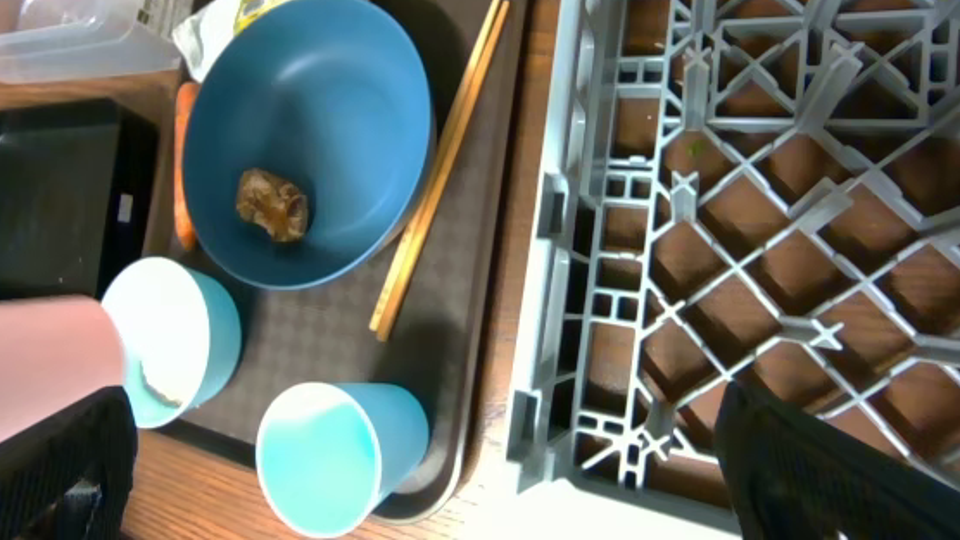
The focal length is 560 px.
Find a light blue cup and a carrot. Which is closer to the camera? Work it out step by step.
Light blue cup: pixel (342, 437), depth ≈ 34.3 cm
Carrot: pixel (189, 90), depth ≈ 44.8 cm
Comparison: 34.3 < 44.8
Closer to the camera: light blue cup
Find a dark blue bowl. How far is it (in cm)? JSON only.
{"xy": [311, 111], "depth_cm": 42.2}
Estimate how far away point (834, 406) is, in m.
0.258
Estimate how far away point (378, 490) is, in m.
0.284
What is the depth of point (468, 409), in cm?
33.5
